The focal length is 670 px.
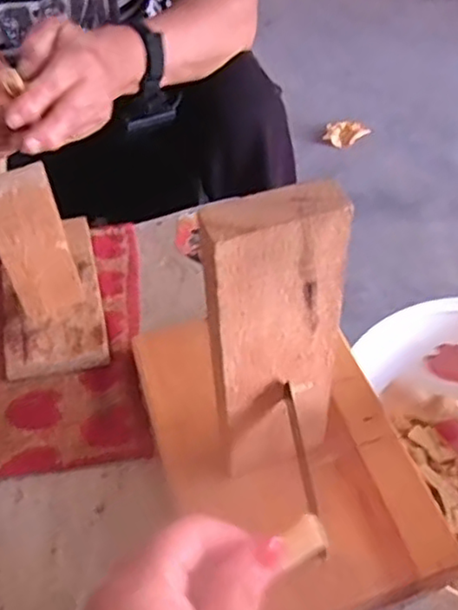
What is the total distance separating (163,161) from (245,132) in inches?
5.97

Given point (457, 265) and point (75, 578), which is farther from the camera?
point (457, 265)

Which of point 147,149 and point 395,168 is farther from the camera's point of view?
point 395,168

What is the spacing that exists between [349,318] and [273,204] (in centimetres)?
83.6

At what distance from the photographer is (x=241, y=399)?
0.333 meters

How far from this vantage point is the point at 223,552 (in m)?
0.301

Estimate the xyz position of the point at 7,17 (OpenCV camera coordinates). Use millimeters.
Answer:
(-226, -293, 674)

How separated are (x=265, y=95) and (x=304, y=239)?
1.616 ft

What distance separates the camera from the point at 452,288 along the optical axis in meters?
1.070

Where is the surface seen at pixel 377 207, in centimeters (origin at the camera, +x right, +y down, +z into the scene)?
(27.7, -18.2, 124.9)

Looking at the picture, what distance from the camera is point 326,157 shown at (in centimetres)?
129.8

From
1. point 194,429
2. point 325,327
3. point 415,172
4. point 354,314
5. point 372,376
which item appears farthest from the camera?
point 415,172

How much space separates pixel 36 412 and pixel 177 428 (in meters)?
0.102

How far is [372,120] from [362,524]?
1.117 m

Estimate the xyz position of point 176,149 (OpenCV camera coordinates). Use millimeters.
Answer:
(-63, -187, 801)

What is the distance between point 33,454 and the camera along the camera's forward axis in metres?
0.429

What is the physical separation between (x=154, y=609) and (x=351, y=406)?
19.4 centimetres

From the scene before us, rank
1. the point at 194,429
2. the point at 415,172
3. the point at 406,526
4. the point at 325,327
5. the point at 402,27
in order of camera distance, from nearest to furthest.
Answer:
the point at 325,327
the point at 406,526
the point at 194,429
the point at 415,172
the point at 402,27

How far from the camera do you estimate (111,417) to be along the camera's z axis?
44.2cm

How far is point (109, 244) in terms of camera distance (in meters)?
0.557

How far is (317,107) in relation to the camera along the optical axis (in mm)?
1384

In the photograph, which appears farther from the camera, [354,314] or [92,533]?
[354,314]

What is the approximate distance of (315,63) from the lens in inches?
55.43
